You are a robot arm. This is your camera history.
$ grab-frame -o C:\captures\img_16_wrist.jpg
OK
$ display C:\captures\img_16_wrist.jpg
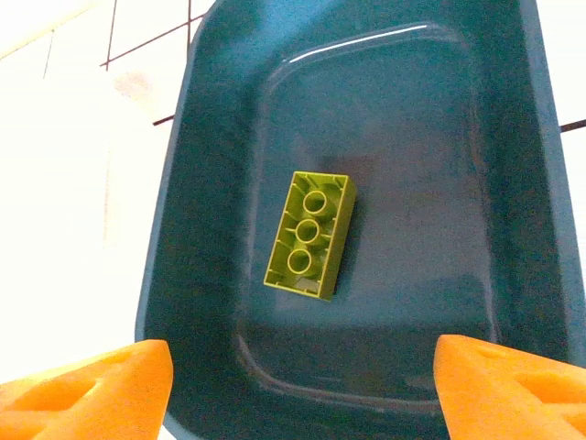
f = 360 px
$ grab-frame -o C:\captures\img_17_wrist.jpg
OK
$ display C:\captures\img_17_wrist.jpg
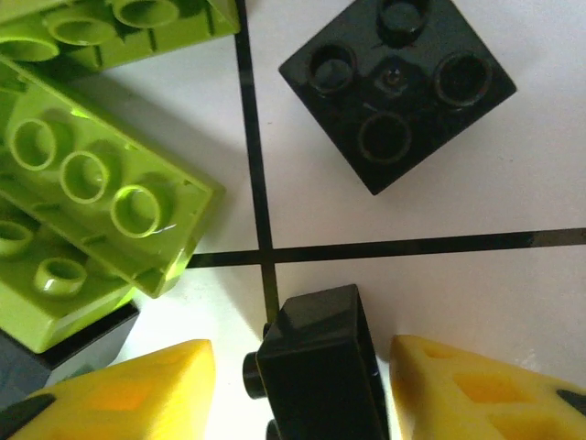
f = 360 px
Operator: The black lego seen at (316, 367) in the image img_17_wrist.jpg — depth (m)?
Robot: About 0.07 m.
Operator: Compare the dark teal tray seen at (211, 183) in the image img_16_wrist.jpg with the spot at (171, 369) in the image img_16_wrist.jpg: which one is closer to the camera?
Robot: The spot at (171, 369) in the image img_16_wrist.jpg.
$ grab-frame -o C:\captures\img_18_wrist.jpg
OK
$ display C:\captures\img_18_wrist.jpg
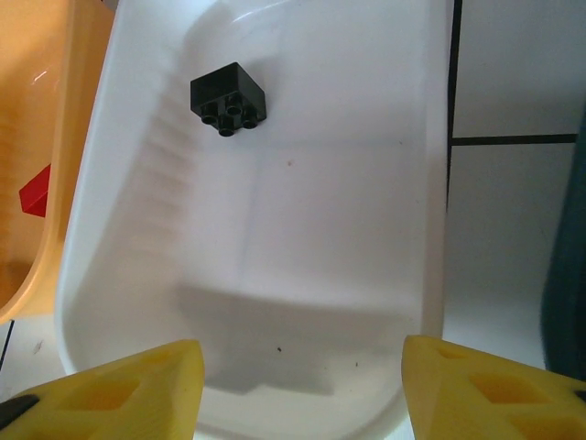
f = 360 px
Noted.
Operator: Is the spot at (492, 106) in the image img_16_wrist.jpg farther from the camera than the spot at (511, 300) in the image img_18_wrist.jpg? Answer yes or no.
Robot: Yes.
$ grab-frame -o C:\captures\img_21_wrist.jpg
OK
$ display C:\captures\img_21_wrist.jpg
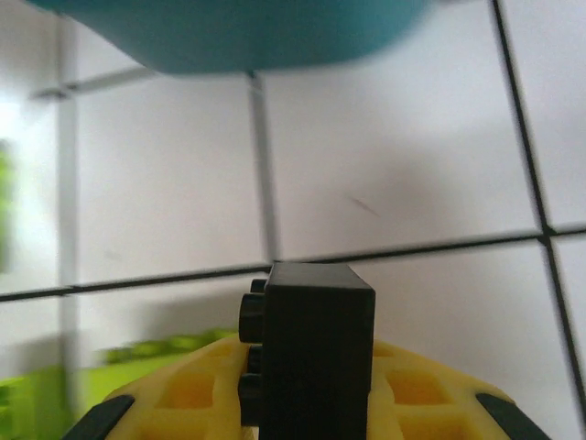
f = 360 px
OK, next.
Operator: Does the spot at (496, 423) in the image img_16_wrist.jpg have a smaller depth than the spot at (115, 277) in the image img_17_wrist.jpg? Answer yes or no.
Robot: Yes.
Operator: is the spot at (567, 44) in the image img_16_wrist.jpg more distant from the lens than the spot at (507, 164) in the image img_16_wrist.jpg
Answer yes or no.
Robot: Yes.
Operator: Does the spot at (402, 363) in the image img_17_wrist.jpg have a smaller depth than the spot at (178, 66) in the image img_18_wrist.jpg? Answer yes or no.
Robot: Yes.
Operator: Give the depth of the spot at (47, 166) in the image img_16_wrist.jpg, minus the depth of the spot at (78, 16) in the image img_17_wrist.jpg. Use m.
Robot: 0.23 m.
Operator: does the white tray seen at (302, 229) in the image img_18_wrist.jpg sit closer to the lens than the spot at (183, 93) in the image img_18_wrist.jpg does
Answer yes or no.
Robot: Yes.
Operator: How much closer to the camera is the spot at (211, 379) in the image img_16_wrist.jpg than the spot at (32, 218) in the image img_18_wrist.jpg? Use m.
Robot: 0.11 m.
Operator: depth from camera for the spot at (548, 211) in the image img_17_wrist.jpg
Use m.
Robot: About 0.08 m.
